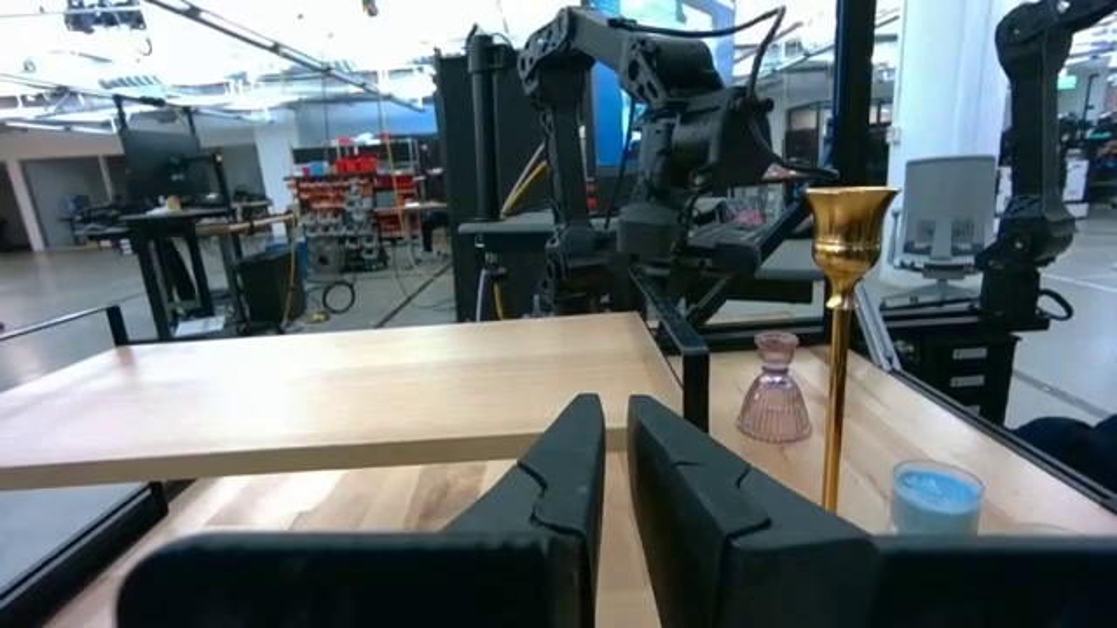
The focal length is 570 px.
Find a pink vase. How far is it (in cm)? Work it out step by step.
Pixel: (774, 419)
Opposite edges: (774, 332), (774, 442)
Size in pixels = 442 − 332 = 110 px
Actual size ≈ 11.6 cm
Depth = focal length × actual size / size in pixels = 570 × 11.6 / 110 = 60.1 cm
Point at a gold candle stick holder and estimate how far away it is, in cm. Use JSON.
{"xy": [847, 208], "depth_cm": 23.6}
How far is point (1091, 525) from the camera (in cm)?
43.7
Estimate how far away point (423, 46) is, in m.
4.011
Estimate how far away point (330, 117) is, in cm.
418.7
